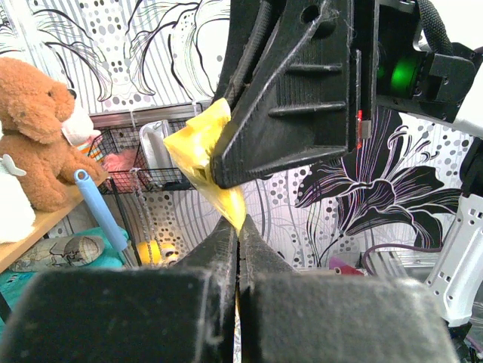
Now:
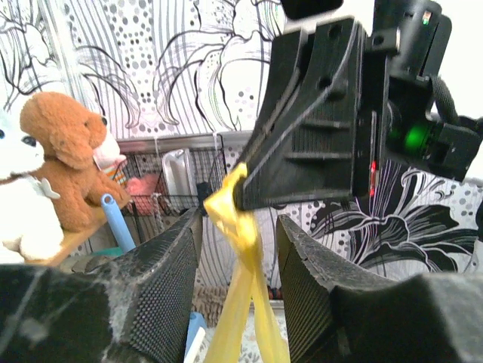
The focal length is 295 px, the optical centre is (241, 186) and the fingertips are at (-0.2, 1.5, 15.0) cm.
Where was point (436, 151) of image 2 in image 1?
[428, 86]
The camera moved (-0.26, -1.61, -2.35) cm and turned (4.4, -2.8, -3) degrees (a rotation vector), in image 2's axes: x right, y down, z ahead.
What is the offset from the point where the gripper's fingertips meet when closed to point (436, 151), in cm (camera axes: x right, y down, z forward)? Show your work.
In image 1: (428, 86)
Lens distortion: small
Without the rotation = (428, 86) rotated by (-4.4, 2.8, 3) degrees = (449, 118)
Disparity in y = 118 − 151 = -33 px
Pixels from centre = 118 − 186 = -68 px
Depth = (focal length × move down − pixels from centre × move ahead) ÷ disparity = (295 × (-1.61) − (-68) × (-2.35)) ÷ (-33) = (-474.95 − 159.8) ÷ (-33) = -634.75 ÷ (-33) = 19.2 cm
Right of the camera ≈ 12.9 cm
Down from the camera ≈ -2.3 cm
Offset = (right, down, depth) − fingertips = (12.9, -2.3, 19.2) − (-0.2, 1.5, 15.0) = (13.1, -3.8, 4.2) cm
Between the fingers? no
